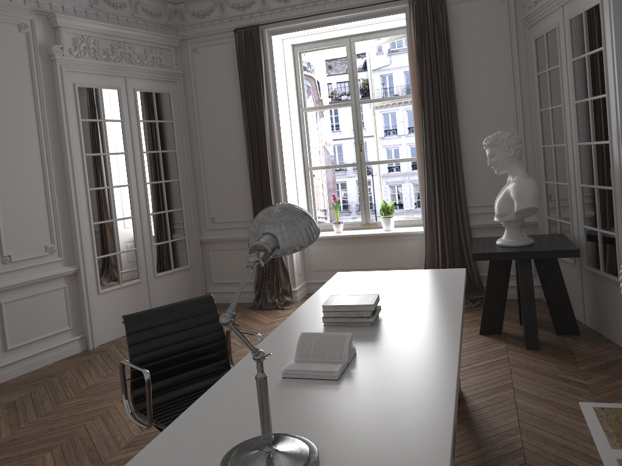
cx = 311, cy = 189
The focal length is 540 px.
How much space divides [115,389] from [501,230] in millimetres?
3827

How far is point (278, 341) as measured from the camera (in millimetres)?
2481

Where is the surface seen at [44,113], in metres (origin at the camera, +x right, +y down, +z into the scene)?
(-2.42, -0.69, 4.86)

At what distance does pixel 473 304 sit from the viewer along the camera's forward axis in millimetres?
5295

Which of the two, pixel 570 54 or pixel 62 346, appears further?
pixel 62 346

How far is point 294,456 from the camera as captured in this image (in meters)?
1.44

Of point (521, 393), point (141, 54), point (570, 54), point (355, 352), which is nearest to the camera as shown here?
point (355, 352)

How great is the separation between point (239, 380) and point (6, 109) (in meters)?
3.72

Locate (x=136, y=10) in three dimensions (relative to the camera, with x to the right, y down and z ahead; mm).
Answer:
(-1877, -1925, 5772)

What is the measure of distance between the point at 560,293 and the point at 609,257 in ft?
1.58

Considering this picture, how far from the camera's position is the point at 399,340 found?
7.69 ft

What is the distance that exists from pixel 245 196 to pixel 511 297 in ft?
10.1

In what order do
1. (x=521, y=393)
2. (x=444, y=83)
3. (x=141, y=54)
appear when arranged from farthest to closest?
1. (x=141, y=54)
2. (x=444, y=83)
3. (x=521, y=393)

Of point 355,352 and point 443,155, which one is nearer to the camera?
point 355,352

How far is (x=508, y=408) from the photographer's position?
10.4 feet

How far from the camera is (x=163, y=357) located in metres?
2.57

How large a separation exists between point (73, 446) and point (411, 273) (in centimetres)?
235

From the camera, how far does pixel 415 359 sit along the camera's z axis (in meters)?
2.11

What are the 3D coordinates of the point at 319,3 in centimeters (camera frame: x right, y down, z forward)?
(9, -200, 575)

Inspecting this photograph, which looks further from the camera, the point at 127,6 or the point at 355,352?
the point at 127,6

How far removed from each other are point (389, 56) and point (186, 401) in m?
7.65

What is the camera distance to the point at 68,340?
16.1 feet

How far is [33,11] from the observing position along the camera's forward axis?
4.84 metres
